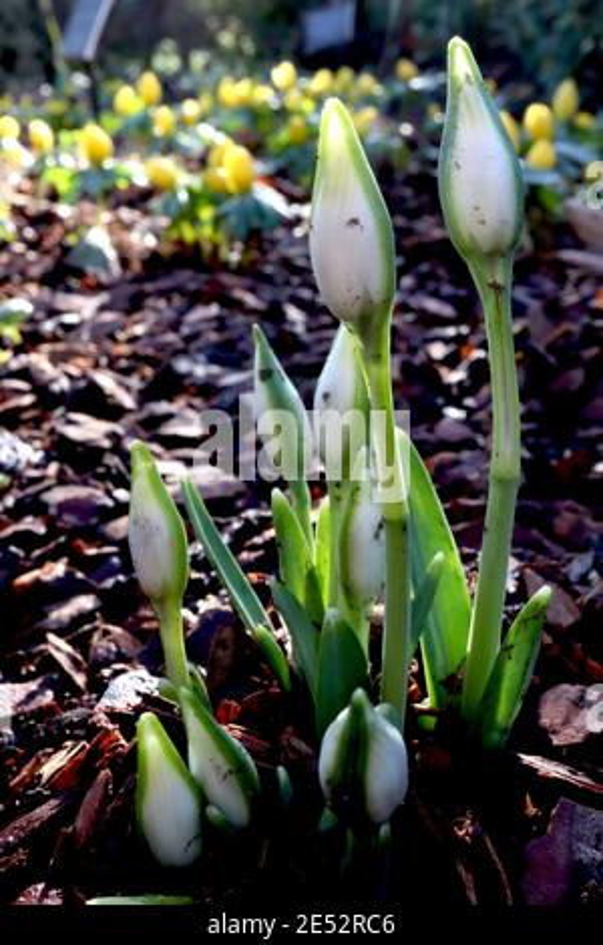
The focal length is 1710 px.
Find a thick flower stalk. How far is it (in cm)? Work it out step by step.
Position in the image: (487, 262)
Opposite edges: (457, 39), (475, 714)
Span in the image = √((475 − 457)² + (714 − 39)²) = 675 px
Actual span ≈ 8.3 cm
Depth = focal length × actual span ÷ span in the image = 1710 × 8.3 ÷ 675 = 21.0 cm
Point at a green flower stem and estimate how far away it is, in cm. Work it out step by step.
Position in the image: (499, 481)
Opposite edges: (471, 718), (507, 260)
Span in the image = √((507 − 471)² + (718 − 260)²) = 459 px
Actual span ≈ 6.2 cm
Depth = focal length × actual span ÷ span in the image = 1710 × 6.2 ÷ 459 = 23.1 cm
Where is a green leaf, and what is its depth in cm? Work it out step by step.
Position in the image: (449, 590)
Opposite edges: (405, 435), (447, 700)
Span in the image = √((447 − 405)² + (700 − 435)²) = 268 px
Actual span ≈ 4.0 cm
Depth = focal length × actual span ÷ span in the image = 1710 × 4.0 ÷ 268 = 25.5 cm
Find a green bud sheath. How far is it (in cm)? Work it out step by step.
Position in the image: (350, 232)
Opposite edges: (330, 99), (368, 350)
Span in the image = √((368 − 330)² + (350 − 99)²) = 254 px
Actual span ≈ 3.1 cm
Depth = focal length × actual span ÷ span in the image = 1710 × 3.1 ÷ 254 = 20.9 cm
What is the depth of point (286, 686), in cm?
26.5
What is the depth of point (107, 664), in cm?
31.2
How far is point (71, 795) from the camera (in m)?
0.26
